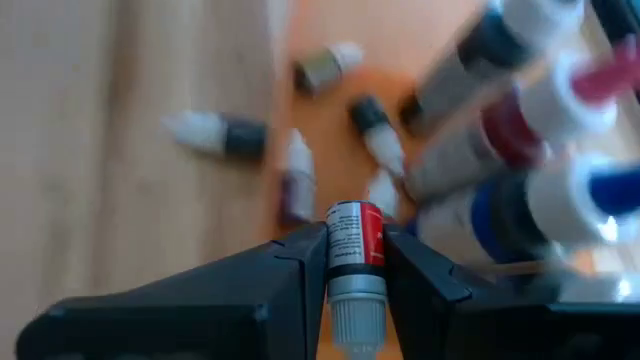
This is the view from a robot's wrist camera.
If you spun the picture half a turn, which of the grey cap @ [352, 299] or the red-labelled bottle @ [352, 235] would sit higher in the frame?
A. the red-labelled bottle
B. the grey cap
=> B.
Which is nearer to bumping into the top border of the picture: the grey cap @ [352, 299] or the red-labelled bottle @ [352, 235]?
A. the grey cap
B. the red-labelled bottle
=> B.
